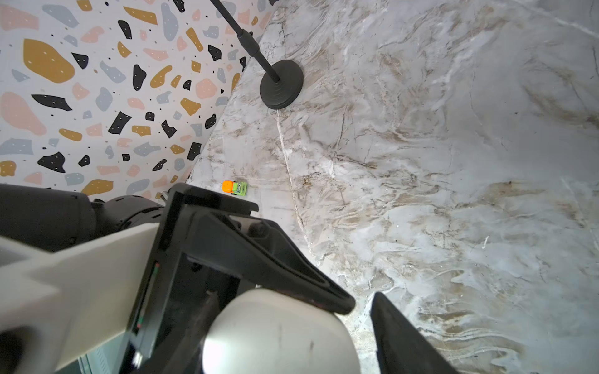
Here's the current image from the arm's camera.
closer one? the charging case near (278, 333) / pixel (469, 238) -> Pretty sure it's the charging case near (278, 333).
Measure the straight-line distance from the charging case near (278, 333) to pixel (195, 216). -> Looks like 61mm.
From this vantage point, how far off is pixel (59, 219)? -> It's roughly 126mm from the lens.
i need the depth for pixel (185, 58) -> It's about 530mm away.
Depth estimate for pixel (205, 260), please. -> Close to 98mm.
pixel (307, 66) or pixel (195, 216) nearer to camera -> Pixel (195, 216), I think.
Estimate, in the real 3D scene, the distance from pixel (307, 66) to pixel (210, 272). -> The distance is about 489mm.
